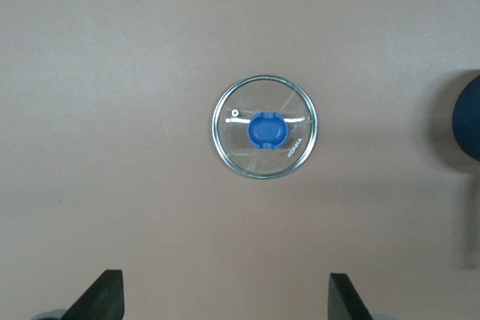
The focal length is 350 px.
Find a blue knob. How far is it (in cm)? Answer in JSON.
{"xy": [268, 130], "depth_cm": 52.7}
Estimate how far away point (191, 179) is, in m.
0.591
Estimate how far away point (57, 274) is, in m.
0.615
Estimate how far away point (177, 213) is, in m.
0.601
